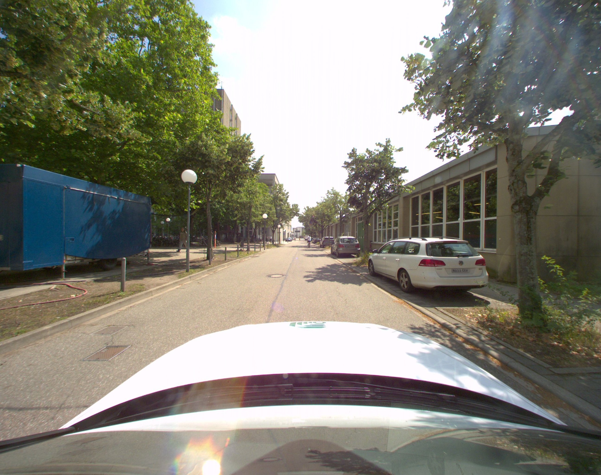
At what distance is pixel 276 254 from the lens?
1902cm

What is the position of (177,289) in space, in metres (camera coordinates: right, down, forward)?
(-3.63, 1.50, 6.40)

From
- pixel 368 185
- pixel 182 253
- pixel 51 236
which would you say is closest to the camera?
pixel 51 236

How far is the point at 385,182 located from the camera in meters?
11.7

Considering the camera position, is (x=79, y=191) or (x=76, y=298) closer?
(x=76, y=298)

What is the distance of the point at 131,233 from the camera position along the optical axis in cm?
899

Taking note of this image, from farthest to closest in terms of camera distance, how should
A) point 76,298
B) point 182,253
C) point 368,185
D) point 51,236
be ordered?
point 182,253 > point 368,185 > point 51,236 > point 76,298

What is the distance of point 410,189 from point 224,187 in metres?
10.8

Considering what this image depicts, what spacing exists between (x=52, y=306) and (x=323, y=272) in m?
7.74

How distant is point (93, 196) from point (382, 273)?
9.92m

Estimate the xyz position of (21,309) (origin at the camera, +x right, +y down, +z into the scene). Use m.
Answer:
(-5.09, 1.31, 4.05)

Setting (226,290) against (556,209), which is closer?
(226,290)

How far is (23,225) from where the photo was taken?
5589 millimetres

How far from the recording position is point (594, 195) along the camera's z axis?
7021 millimetres

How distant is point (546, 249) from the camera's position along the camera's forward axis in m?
6.99

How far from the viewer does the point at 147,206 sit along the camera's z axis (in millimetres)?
9941

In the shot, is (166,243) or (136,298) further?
(166,243)

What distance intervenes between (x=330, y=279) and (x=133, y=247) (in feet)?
26.3

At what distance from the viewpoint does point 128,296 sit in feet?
17.0

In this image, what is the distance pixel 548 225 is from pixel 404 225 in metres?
7.73

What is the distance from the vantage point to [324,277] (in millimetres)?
8273

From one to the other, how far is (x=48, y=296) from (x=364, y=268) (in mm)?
10256

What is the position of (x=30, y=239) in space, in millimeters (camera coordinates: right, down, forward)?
(-6906, 86, 5673)
